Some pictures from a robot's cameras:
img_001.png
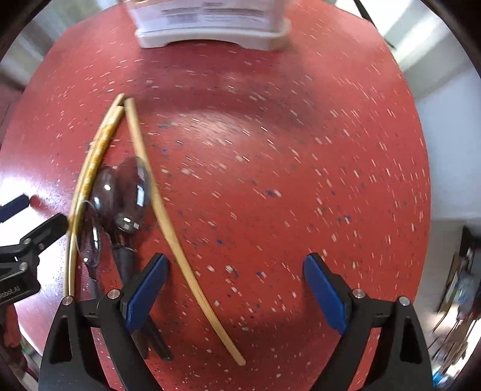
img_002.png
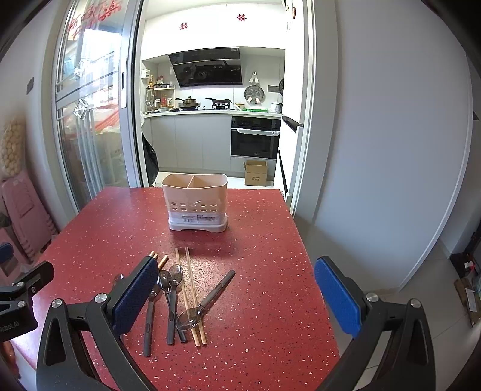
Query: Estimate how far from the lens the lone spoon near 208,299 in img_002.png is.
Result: approximately 0.303 meters
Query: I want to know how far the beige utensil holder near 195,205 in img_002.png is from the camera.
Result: approximately 0.433 meters
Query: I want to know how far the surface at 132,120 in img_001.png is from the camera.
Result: approximately 0.108 meters
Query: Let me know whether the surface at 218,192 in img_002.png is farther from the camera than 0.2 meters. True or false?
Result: true
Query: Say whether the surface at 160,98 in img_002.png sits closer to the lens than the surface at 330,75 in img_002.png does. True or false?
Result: false
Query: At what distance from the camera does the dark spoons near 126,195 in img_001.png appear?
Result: approximately 0.100 meters
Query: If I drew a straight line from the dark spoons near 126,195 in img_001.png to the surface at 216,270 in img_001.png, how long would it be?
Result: approximately 0.071 meters
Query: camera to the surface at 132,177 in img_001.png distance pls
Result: approximately 0.102 meters
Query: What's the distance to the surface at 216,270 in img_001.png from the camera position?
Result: approximately 0.105 meters
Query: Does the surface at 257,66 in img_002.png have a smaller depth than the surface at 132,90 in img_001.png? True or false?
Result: false
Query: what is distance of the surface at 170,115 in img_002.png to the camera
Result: approximately 1.919 meters
